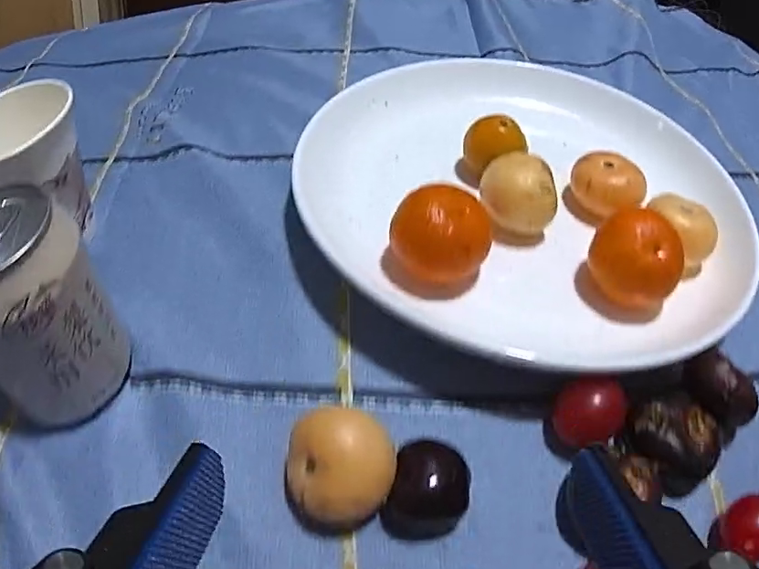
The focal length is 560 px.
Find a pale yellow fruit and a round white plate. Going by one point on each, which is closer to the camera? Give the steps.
Pale yellow fruit: pixel (340, 451), depth ≈ 17.9 cm
Round white plate: pixel (391, 134), depth ≈ 33.6 cm
Compare the depths: 17.9 < 33.6
Closer to the camera: pale yellow fruit
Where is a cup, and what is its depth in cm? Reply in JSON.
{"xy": [36, 151], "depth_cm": 21.1}
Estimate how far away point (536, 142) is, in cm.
35.0
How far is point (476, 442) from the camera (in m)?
0.22
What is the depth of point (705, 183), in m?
0.31
